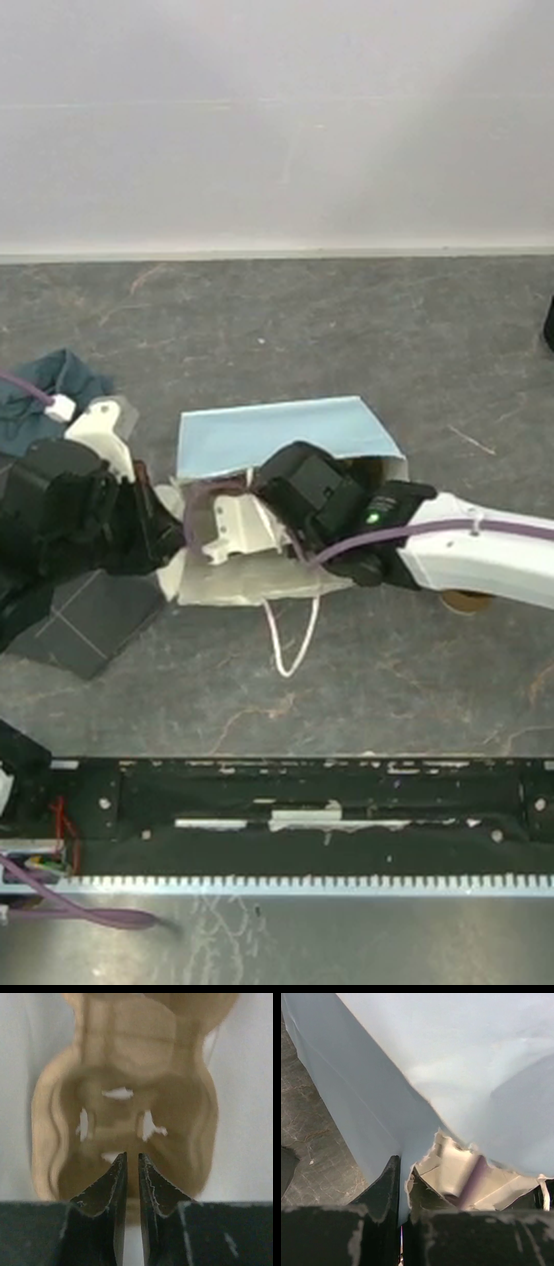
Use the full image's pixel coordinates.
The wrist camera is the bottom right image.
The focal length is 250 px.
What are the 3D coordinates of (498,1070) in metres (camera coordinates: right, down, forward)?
(0.034, -0.025, 0.106)

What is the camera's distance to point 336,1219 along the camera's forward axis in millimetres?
32

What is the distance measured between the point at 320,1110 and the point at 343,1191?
0.102 metres

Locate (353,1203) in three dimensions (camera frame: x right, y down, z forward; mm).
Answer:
(-21, 24, 79)

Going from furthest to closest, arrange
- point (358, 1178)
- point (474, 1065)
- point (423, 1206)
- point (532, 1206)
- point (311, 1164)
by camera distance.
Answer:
1. point (532, 1206)
2. point (358, 1178)
3. point (311, 1164)
4. point (474, 1065)
5. point (423, 1206)

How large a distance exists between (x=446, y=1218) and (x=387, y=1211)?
41mm

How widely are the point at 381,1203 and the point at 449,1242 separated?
2.04 inches

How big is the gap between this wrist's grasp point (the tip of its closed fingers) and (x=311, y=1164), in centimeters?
16.9

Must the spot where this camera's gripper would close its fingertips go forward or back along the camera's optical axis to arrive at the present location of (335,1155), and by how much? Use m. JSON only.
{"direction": "forward", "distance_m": 0.139}

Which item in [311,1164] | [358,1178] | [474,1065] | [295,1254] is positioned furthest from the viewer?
[358,1178]

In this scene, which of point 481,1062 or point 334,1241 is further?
point 481,1062

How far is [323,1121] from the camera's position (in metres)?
0.280

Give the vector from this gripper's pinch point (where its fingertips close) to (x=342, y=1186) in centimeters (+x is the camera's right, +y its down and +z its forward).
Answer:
(-8.1, 5.0, 14.5)

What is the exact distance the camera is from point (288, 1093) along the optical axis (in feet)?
0.854

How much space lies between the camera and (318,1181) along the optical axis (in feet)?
0.916

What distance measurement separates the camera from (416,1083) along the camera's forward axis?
102 mm

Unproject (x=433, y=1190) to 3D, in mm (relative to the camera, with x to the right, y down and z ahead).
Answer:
(6, 23, 93)

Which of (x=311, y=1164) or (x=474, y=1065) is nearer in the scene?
(x=474, y=1065)

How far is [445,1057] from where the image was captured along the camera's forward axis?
0.106 meters

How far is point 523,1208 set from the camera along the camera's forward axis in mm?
460

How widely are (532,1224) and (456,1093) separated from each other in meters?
0.075

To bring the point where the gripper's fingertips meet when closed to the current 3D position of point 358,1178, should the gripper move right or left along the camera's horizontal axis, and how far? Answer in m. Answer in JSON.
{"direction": "left", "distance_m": 0.064}

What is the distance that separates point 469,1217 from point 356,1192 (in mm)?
290

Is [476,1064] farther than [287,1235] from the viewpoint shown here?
Yes

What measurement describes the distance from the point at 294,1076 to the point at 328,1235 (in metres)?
0.273

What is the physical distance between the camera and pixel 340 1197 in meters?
0.292

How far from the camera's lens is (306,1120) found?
27.1 centimetres
